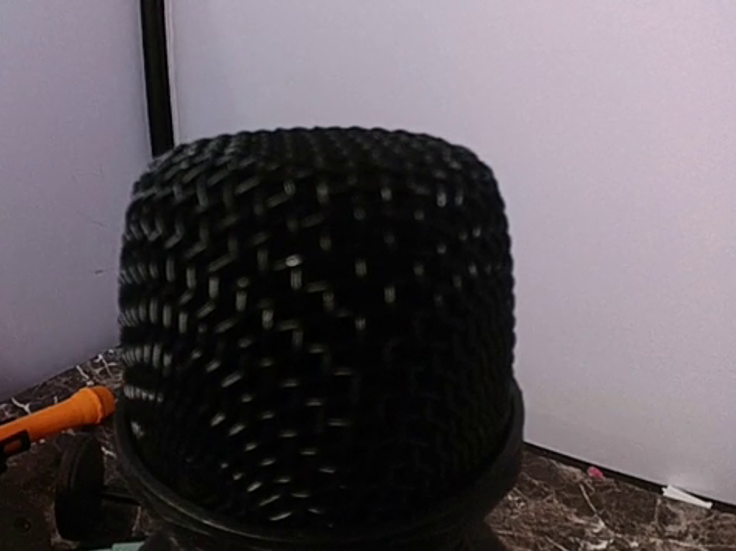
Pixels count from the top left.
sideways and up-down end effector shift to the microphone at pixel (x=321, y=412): 0.00 metres to the right and 0.05 metres up
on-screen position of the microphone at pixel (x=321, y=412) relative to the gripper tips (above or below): above
